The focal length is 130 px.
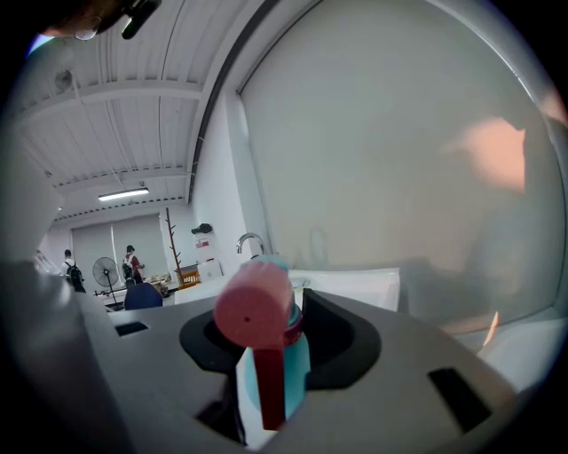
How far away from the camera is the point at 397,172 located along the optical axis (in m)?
0.369

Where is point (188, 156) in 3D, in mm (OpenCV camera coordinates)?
(-1751, -1237, 1999)

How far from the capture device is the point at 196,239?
1.612 m

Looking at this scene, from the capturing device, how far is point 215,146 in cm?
126.5

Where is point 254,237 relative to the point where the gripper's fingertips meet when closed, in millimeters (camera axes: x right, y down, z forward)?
(-130, 9, 500)

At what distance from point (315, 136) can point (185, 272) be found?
444.9 centimetres

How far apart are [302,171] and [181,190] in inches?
168.21

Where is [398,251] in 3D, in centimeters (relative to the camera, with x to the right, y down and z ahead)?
(41.9, 10.2, 39.9)

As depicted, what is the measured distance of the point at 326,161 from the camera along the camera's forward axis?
1.867 ft

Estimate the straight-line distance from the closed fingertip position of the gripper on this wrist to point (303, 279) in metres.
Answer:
0.452

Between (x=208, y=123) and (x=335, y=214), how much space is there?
2.169 meters

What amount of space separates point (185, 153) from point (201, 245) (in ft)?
6.378

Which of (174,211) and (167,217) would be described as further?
(174,211)

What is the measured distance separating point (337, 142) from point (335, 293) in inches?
23.90

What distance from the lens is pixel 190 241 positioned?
3.771 m

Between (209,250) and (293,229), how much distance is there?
1.437 meters

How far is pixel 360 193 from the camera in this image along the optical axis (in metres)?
0.481

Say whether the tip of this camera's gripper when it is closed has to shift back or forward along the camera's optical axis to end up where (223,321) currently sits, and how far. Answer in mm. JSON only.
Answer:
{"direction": "back", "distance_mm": 54}

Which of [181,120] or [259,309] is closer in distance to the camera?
[259,309]

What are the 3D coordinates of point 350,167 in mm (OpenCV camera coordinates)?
(272, -233, 494)

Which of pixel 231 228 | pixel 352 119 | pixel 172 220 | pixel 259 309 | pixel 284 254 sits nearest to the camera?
pixel 259 309

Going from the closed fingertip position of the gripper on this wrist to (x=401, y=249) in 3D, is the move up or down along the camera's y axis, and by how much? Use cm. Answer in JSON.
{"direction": "down", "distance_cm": 4.1}

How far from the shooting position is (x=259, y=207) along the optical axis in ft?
3.189

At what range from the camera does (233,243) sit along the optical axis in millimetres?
1120

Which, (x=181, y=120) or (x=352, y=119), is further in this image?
(x=181, y=120)

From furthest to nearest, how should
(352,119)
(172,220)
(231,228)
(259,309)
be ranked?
(172,220) > (231,228) > (352,119) > (259,309)

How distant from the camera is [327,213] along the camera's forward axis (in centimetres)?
60.4
